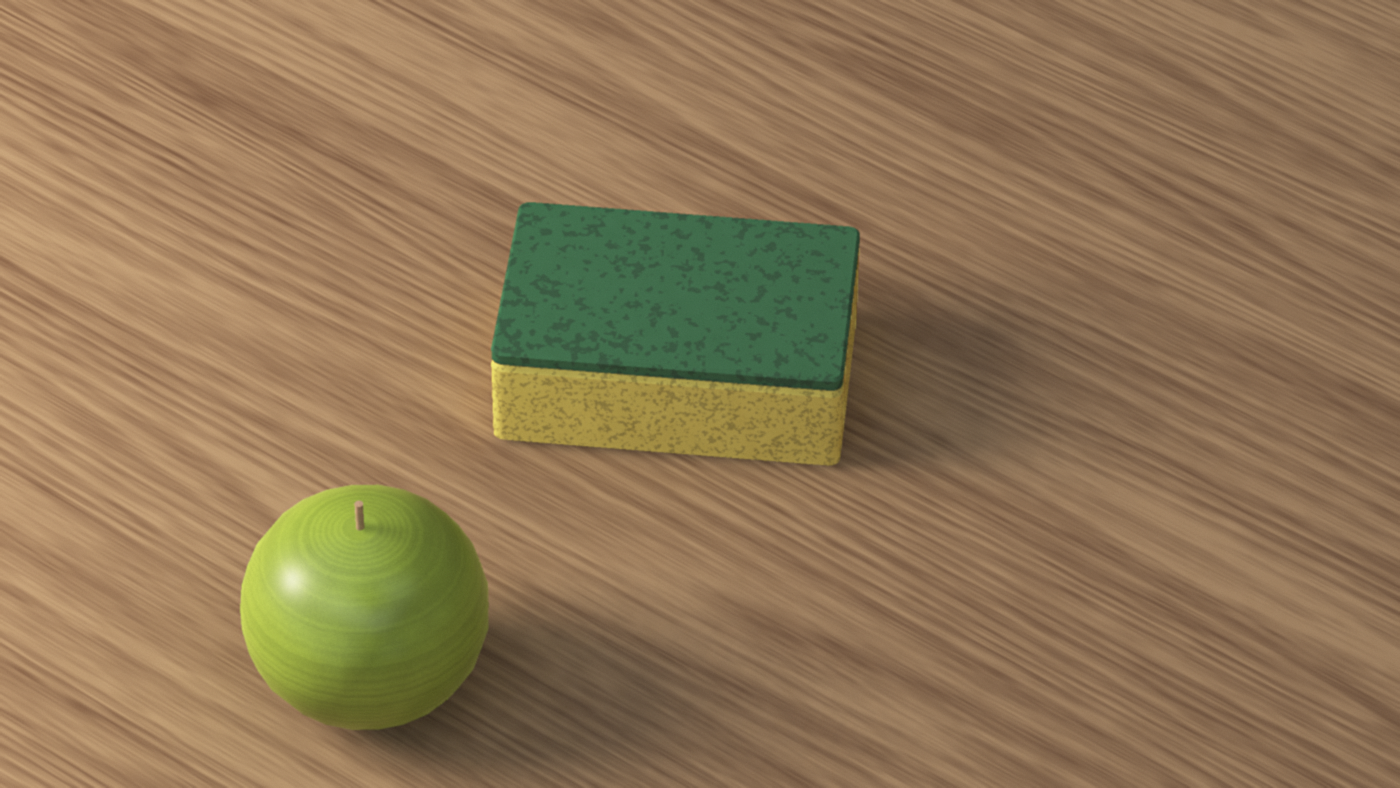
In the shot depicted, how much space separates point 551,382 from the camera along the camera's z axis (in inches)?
59.01

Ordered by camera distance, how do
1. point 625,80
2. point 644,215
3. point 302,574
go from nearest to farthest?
point 302,574 < point 644,215 < point 625,80

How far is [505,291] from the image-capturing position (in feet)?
4.963

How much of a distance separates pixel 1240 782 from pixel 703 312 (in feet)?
0.764

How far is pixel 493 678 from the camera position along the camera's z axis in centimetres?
144.8

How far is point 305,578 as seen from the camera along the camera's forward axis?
139.0 cm

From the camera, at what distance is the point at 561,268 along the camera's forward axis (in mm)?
1521

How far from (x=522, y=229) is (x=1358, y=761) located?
32.4 centimetres

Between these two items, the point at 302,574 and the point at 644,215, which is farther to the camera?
the point at 644,215

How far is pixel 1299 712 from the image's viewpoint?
1441 mm

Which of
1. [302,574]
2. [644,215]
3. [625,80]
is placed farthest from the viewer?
[625,80]

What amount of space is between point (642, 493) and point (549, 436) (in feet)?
0.121

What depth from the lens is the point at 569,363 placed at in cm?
149.2

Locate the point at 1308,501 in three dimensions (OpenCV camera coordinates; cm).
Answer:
(19.5, 3.4, 150.5)

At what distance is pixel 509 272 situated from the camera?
151.9 centimetres

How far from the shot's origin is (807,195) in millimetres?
1607

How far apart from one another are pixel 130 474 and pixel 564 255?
0.514 ft

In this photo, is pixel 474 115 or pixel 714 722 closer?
pixel 714 722

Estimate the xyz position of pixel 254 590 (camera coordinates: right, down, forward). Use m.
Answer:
(-0.133, 0.059, 1.404)

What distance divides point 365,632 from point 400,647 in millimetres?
12

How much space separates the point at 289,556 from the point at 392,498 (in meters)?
0.037

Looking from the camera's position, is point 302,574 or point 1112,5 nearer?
point 302,574

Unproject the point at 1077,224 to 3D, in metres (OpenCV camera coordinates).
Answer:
(0.128, -0.058, 1.598)
